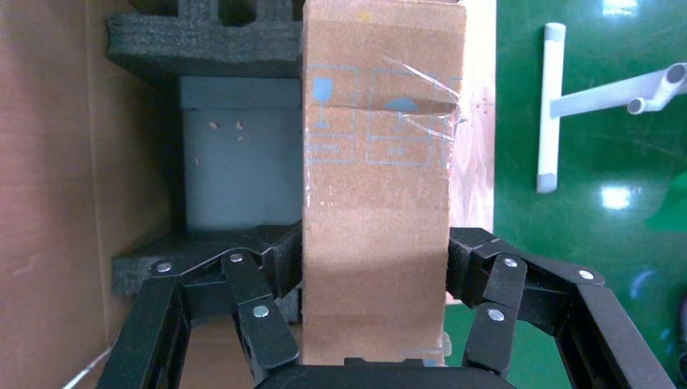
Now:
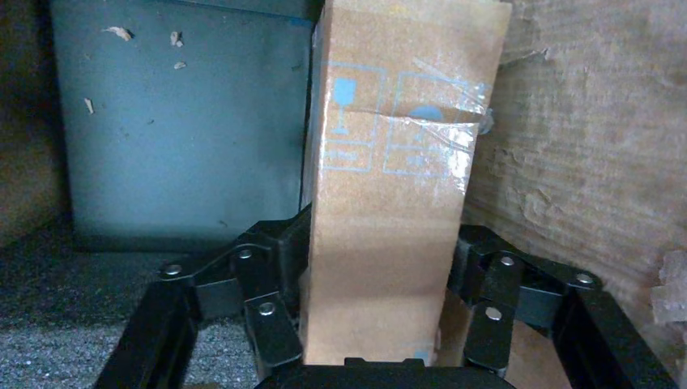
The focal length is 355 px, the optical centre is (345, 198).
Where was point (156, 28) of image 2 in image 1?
[230, 121]
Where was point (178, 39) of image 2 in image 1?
[240, 125]
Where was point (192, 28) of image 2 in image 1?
[247, 119]
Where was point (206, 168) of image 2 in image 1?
[256, 190]
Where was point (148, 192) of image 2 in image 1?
[226, 206]
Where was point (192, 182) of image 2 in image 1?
[249, 199]
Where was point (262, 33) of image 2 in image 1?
[282, 116]
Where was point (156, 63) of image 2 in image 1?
[230, 137]
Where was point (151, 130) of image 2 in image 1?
[227, 172]
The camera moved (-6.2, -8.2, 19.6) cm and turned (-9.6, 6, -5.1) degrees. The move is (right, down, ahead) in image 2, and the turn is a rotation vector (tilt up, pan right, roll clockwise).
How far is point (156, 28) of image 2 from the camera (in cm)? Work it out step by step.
Same point in image 1: (230, 121)
Lens distortion: small
Corrected for the turn = (230, 121) rotated by (9.6, -6, 5.1) degrees = (190, 38)
Disparity in x = 190 − 156 = 34 px
Pixels from centre = 190 − 345 = -155 px
Depth = (focal length × move right − pixels from centre × move ahead) ÷ disparity = (355 × (-6.2) − (-155) × 19.6) ÷ 34 = (-2201 − (-3038)) ÷ 34 = 837 ÷ 34 = 24.6 cm
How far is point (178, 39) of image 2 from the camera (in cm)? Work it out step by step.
Same point in image 1: (240, 125)
Lens distortion: small
Corrected for the turn = (240, 125) rotated by (9.6, -6, 5.1) degrees = (202, 44)
Disparity in x = 202 − 178 = 24 px
Pixels from centre = 202 − 345 = -143 px
Depth = (focal length × move right − pixels from centre × move ahead) ÷ disparity = (355 × (-6.2) − (-143) × 19.6) ÷ 24 = (-2201 − (-2802.8)) ÷ 24 = 601.8 ÷ 24 = 25.1 cm
